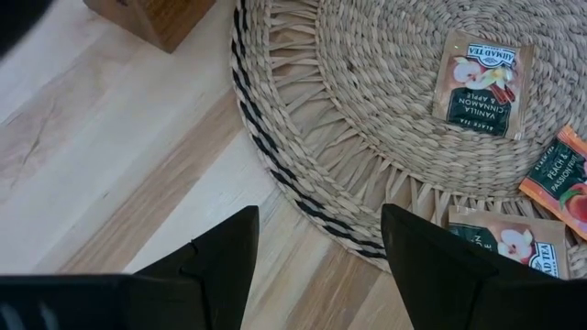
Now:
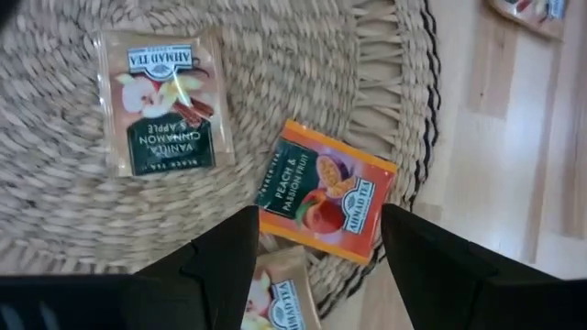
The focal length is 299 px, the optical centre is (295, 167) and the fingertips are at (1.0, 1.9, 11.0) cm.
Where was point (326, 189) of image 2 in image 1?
out of view
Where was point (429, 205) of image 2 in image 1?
out of view
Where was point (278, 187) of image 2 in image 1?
[550, 170]
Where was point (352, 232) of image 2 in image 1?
out of view
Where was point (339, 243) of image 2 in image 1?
out of view
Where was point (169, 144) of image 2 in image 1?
[479, 109]
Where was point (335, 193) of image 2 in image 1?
out of view
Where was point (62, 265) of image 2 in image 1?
[381, 162]
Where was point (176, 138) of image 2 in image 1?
[485, 107]
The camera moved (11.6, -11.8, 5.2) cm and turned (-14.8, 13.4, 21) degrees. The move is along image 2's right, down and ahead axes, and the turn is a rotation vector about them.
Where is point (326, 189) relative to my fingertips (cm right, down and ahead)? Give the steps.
Same point in image 1: out of view, so can't triangulate
Depth ≈ 17.7 cm
Right of the camera = (x - centre x) · depth / focal length = (326 - 295) · 17.7 / 299 = 1.8 cm
Down from the camera = (y - centre y) · depth / focal length = (189 - 167) · 17.7 / 299 = 1.3 cm
Offset = (right, down, depth) - fingertips = (1.8, 1.3, 17.7) - (1.0, 1.9, 11.0) = (0.8, -0.6, 6.7) cm
Between the fingers? no
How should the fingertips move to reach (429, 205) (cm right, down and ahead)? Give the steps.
Same point in image 1: out of view, so can't triangulate
Depth ≈ 20.2 cm
Right of the camera ≈ 9.2 cm
Down from the camera ≈ 2.6 cm
Offset = (right, down, depth) - fingertips = (9.2, 2.6, 20.2) - (1.0, 1.9, 11.0) = (8.2, 0.7, 9.2) cm
Between the fingers? no
